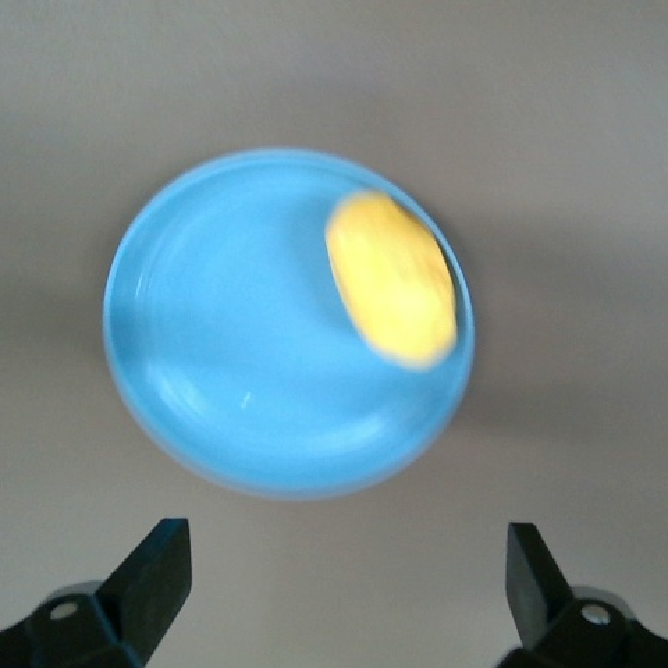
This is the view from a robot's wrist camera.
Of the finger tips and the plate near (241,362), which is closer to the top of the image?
the plate near (241,362)
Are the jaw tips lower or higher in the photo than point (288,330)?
lower
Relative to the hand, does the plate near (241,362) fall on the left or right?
left
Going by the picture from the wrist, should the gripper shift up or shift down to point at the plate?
up
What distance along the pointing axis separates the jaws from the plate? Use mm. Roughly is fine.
~150 millimetres
